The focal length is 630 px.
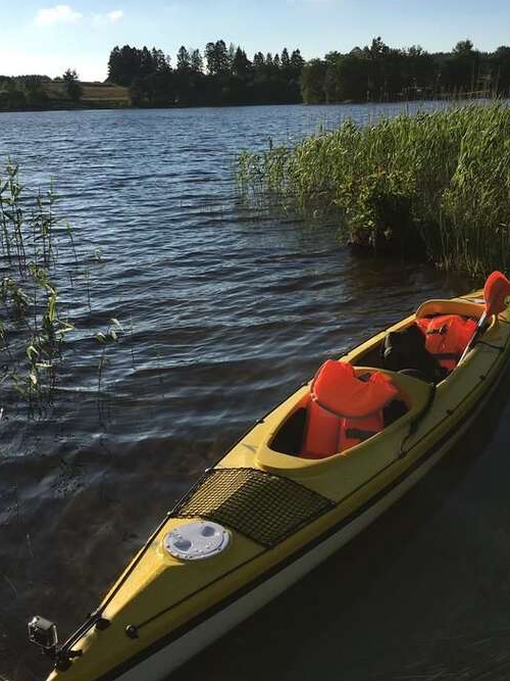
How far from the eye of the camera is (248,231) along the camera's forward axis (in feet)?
44.0

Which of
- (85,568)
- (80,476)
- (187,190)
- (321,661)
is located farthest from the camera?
(187,190)

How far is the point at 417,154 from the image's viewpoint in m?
10.5

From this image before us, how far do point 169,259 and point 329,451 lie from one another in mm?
7593

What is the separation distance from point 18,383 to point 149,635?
13.4 feet

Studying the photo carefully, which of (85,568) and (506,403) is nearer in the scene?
(85,568)

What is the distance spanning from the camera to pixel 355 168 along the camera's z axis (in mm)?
12224

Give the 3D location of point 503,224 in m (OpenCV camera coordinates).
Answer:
(3.48, -1.63, 8.78)

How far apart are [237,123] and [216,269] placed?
135 feet

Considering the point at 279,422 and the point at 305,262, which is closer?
the point at 279,422

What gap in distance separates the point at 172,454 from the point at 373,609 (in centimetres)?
229

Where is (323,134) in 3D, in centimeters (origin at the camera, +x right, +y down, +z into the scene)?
(155, -464, 1417)

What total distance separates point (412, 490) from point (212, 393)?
2.43m

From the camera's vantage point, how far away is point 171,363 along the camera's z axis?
7429 millimetres

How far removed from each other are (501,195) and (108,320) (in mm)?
5753

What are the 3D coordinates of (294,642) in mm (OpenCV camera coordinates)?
(234, 1789, 3787)

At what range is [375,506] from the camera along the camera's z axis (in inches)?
177

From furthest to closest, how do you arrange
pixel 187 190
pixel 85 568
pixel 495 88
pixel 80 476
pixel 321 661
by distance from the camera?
1. pixel 187 190
2. pixel 495 88
3. pixel 80 476
4. pixel 85 568
5. pixel 321 661

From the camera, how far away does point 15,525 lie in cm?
480

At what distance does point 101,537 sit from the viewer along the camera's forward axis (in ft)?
15.2

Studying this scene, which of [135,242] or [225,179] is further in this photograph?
[225,179]

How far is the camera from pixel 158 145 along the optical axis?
32.8 m

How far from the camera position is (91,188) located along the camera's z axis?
19.6 meters
